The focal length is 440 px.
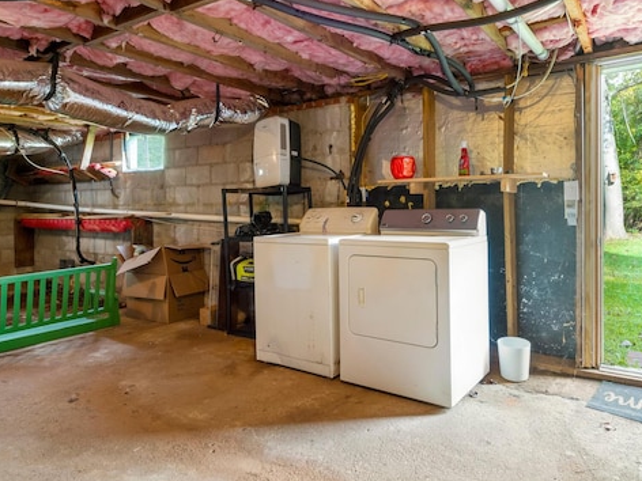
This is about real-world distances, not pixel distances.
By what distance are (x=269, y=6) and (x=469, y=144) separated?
73.6 inches

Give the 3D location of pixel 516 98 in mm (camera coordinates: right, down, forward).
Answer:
(1341, -978, 2857)

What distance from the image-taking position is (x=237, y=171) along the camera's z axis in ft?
14.6

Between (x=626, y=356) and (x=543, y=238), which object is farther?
(x=626, y=356)

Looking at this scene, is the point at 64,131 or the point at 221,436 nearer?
the point at 221,436

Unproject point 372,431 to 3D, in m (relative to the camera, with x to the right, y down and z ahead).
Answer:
(0.26, 0.93, 2.20)

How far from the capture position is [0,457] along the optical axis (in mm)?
2099

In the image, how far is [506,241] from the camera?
9.68ft

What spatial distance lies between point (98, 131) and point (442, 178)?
4.62m

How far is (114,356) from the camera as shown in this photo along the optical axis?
3395 millimetres

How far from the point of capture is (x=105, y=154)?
19.4 ft

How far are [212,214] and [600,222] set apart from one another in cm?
353

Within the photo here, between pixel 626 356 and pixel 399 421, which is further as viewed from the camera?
pixel 626 356

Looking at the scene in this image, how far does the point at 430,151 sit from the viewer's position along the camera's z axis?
10.7 ft

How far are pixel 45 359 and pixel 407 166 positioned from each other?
9.94ft

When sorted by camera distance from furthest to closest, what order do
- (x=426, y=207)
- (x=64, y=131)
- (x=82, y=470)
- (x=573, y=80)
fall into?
(x=64, y=131), (x=426, y=207), (x=573, y=80), (x=82, y=470)

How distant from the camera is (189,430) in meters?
2.28

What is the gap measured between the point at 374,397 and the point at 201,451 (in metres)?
0.98

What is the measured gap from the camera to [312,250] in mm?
2835

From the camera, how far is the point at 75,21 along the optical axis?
246 centimetres

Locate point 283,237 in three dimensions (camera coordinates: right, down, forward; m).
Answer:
(-0.26, -0.03, 3.11)

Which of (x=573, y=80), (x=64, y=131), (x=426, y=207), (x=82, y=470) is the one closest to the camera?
(x=82, y=470)

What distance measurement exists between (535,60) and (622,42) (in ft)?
1.62
